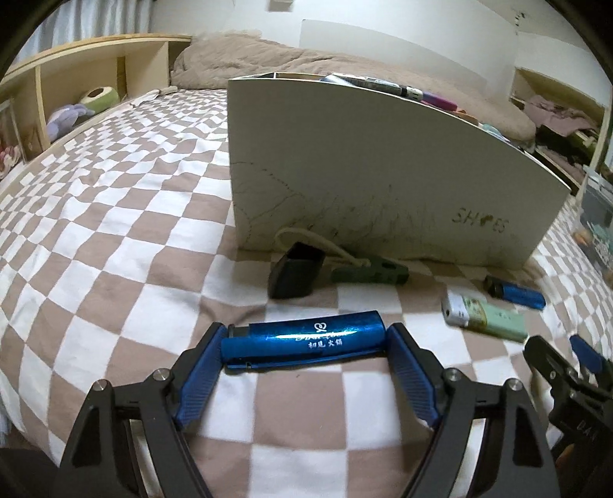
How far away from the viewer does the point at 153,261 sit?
0.132m

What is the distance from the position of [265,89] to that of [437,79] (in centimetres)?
120.9

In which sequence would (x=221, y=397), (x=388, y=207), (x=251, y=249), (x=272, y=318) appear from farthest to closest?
(x=251, y=249) > (x=388, y=207) > (x=272, y=318) > (x=221, y=397)

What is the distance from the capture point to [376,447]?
0.236 ft

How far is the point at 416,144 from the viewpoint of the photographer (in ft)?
0.363

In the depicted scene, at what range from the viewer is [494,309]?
4.82 inches

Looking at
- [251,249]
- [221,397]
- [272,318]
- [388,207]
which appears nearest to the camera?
[221,397]

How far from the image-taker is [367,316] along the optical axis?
11.0cm

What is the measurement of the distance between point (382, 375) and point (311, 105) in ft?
0.441

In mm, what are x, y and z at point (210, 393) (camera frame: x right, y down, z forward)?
(-42, 63, 84)

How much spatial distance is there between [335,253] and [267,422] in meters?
0.104

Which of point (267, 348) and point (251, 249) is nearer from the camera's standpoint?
point (267, 348)

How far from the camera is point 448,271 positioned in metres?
0.166

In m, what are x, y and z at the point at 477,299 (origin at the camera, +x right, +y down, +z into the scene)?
(0.127, 0.035, 0.141)

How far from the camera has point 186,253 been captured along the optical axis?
144 millimetres

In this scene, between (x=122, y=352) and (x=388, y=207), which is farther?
(x=388, y=207)

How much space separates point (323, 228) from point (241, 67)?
3.228ft

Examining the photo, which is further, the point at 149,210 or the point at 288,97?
the point at 149,210

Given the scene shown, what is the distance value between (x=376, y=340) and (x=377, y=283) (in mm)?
48

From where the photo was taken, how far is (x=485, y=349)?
4.26 inches

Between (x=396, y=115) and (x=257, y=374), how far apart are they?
142 millimetres

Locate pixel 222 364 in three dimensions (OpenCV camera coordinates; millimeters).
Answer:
(-39, 52, 95)

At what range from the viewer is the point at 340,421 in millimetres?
81
